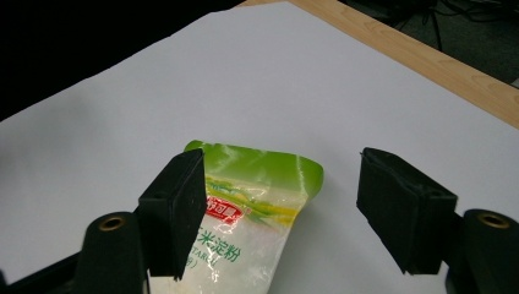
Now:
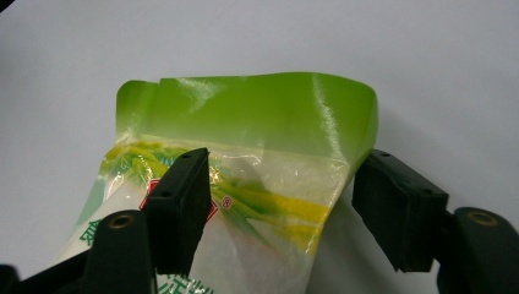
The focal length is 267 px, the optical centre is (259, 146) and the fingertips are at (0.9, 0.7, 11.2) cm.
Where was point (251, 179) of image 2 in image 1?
[262, 199]
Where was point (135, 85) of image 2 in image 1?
[196, 142]
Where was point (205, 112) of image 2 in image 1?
[238, 164]
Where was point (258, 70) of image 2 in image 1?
[267, 144]
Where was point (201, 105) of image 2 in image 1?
[236, 161]
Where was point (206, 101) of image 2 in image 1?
[239, 159]
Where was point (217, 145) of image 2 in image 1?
[245, 182]
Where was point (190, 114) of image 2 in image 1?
[229, 164]
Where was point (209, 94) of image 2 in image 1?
[241, 156]
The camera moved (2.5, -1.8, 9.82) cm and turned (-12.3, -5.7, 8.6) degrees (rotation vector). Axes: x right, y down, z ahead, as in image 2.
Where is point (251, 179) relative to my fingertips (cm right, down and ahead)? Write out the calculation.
Same point in image 1: (262, 199)
Lens distortion: small
Without the rotation = (262, 199) rotated by (12.3, 5.7, -8.6) degrees = (292, 138)
Shift in x = 292 − 251 = 41 px
Pixels from centre = 292 − 259 = 33 px
Depth = (focal length × move right − pixels from centre × move ahead) ÷ shift = (267 × 2.5 − 33 × 9.82) ÷ 41 = (667.5 − 324.06) ÷ 41 = 343.44 ÷ 41 = 8.4 cm
Right of the camera = (x − centre x) × depth ÷ focal length = (251 − 259) × 8.4 ÷ 267 = -0.3 cm
Down from the camera = (y − centre y) × depth ÷ focal length = (179 − 146) × 8.4 ÷ 267 = 1.0 cm
Offset = (right, down, depth) − fingertips = (-0.3, 1.0, 8.4) − (0.9, 0.7, 11.2) = (-1.2, 0.3, -2.8) cm
Is that point where the fingertips would close? maybe
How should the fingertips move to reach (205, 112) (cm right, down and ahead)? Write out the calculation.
Same point in image 1: (238, 164)
Lens distortion: small
Without the rotation = (238, 164) rotated by (12.3, 5.7, -8.6) degrees = (263, 108)
Shift in x = 263 − 205 = 58 px
Pixels from centre = 263 − 259 = 4 px
Depth = (focal length × move right − pixels from centre × move ahead) ÷ shift = (267 × 2.5 − 4 × 9.82) ÷ 58 = (667.5 − 39.28) ÷ 58 = 628.22 ÷ 58 = 10.8 cm
Right of the camera = (x − centre x) × depth ÷ focal length = (205 − 259) × 10.8 ÷ 267 = -2.2 cm
Down from the camera = (y − centre y) × depth ÷ focal length = (112 − 146) × 10.8 ÷ 267 = -1.4 cm
Offset = (right, down, depth) − fingertips = (-2.2, -1.4, 10.8) − (0.9, 0.7, 11.2) = (-3.1, -2.1, -0.4) cm
Is that point where the fingertips would close? no
